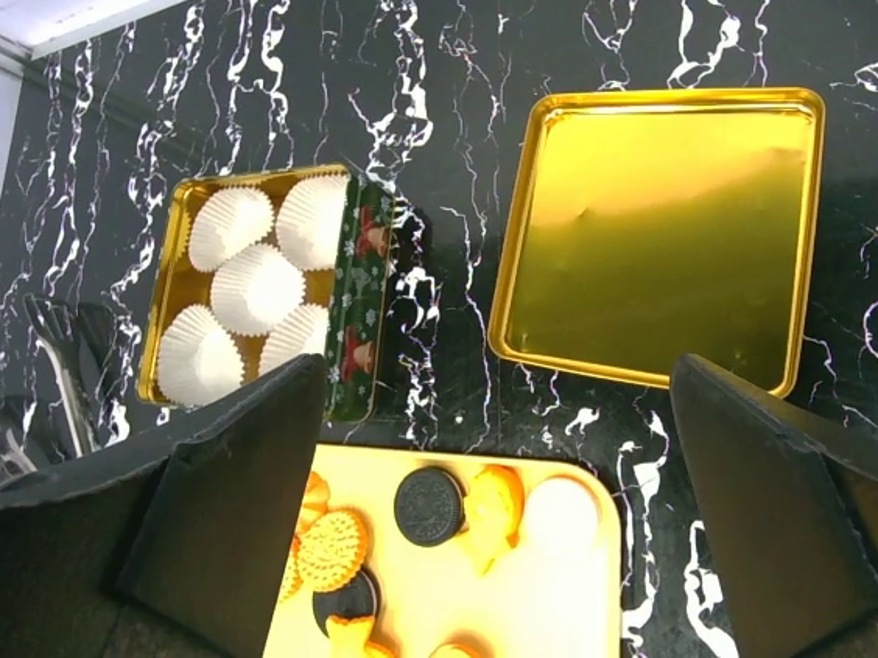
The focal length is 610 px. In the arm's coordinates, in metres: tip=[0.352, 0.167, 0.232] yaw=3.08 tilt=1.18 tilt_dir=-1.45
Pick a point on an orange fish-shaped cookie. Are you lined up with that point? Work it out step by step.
Orange fish-shaped cookie: at (494, 501)
Where the gripper would land if lowered vertically: (660, 421)
Error right in the picture ≈ -0.095 m
Error up in the picture ≈ -0.043 m
Picture right, in the arm's axes = (cos(yaw), sin(yaw)) = (cos(3.08), sin(3.08)) = (-0.998, 0.062)
Picture up, in the arm's axes = (-sin(yaw), cos(yaw)) = (-0.062, -0.998)
Move = error right × picture right + error up × picture up = -0.095 × (-0.998, 0.062) + (-0.043) × (-0.062, -0.998) = (0.097, 0.037) m
Target = tip + move = (0.352, 0.167) + (0.097, 0.037) = (0.449, 0.204) m
Distance to move = √(0.097² + 0.037²) = 0.104 m
Lined up (within 0.02 m)? 0.104 ≥ 0.02, so no
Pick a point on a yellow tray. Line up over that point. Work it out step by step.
Yellow tray: at (660, 229)
Where the gripper would land if lowered vertically: (660, 421)
Error right in the picture ≈ 0.009 m
Error up in the picture ≈ 0.111 m
Picture right, in the arm's axes = (cos(yaw), sin(yaw)) = (cos(3.08), sin(3.08)) = (-0.998, 0.062)
Picture up, in the arm's axes = (-sin(yaw), cos(yaw)) = (-0.062, -0.998)
Move = error right × picture right + error up × picture up = 0.009 × (-0.998, 0.062) + 0.111 × (-0.062, -0.998) = (-0.016, -0.110) m
Target = tip + move = (0.352, 0.167) + (-0.016, -0.110) = (0.336, 0.057) m
Distance to move = √((-0.016)² + (-0.110)²) = 0.111 m
Lined up before the move (within 0.02 m)? 0.111 ≥ 0.02, so no
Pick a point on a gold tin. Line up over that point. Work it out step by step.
Gold tin: at (366, 231)
Where the gripper would land if lowered vertically: (660, 421)
Error right in the picture ≈ -0.176 m
Error up in the picture ≈ 0.128 m
Picture right, in the arm's axes = (cos(yaw), sin(yaw)) = (cos(3.08), sin(3.08)) = (-0.998, 0.062)
Picture up, in the arm's axes = (-sin(yaw), cos(yaw)) = (-0.062, -0.998)
Move = error right × picture right + error up × picture up = -0.176 × (-0.998, 0.062) + 0.128 × (-0.062, -0.998) = (0.168, -0.139) m
Target = tip + move = (0.352, 0.167) + (0.168, -0.139) = (0.520, 0.028) m
Distance to move = √(0.168² + (-0.139)²) = 0.218 m
Lined up before the move (within 0.02 m)? 0.218 ≥ 0.02, so no
